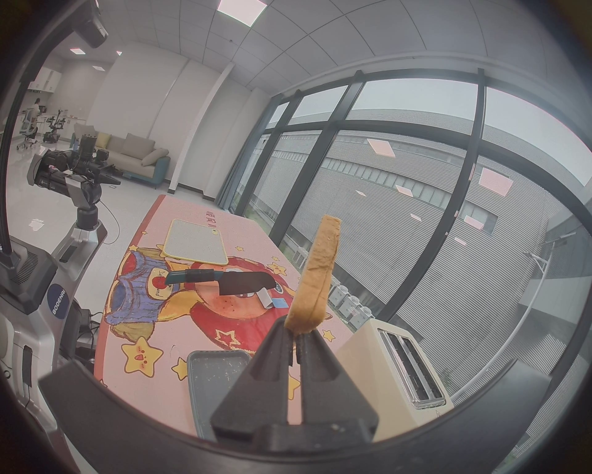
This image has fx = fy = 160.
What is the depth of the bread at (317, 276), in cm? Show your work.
True span ≈ 1.5 cm
Opposite edges: (302, 272), (331, 281)
Span in pixels = √((331 − 302)² + (281 − 272)²) = 30 px
Depth = focal length × true span ÷ span in pixels = 160 × 1.5 ÷ 30 = 8.0 cm
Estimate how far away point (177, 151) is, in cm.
263.6
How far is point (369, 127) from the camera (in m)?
1.311
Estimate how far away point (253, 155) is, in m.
3.217
